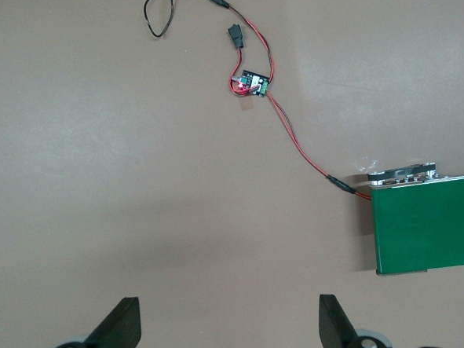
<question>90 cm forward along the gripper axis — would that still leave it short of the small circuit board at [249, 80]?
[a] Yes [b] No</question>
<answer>[b]</answer>
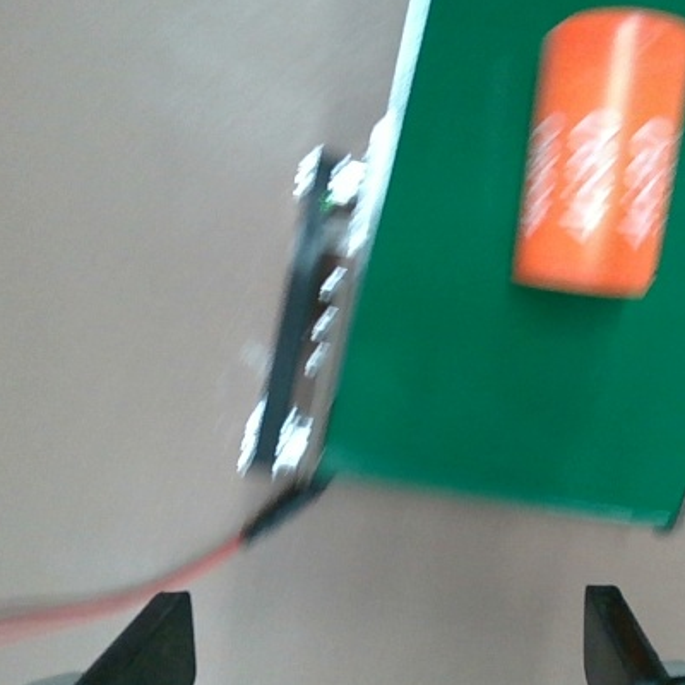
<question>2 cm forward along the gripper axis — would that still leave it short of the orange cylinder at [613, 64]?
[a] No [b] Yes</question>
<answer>[b]</answer>
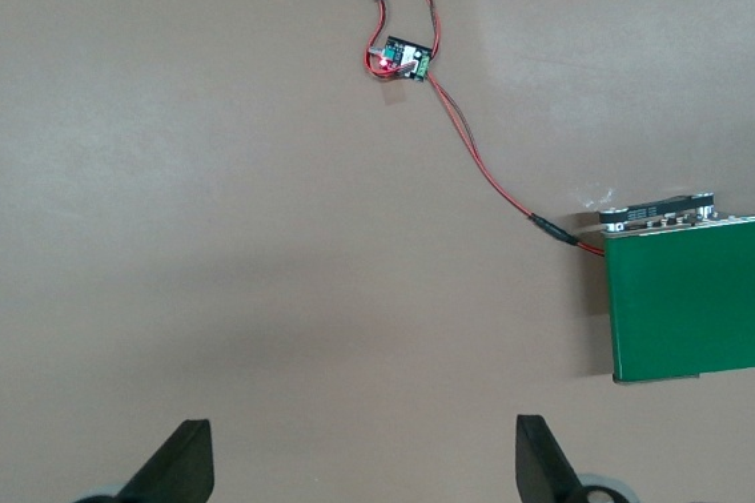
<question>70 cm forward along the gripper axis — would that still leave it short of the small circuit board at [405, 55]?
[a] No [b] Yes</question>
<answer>[a]</answer>
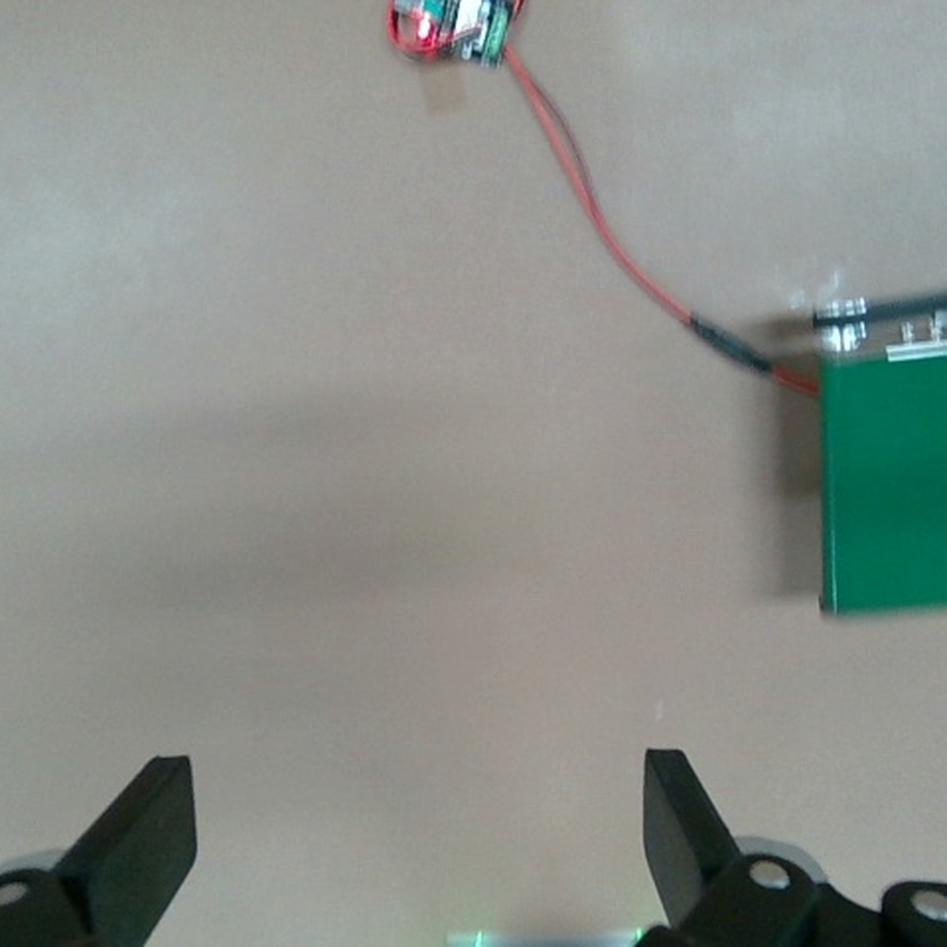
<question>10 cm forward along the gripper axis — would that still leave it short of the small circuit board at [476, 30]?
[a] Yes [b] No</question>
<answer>[a]</answer>
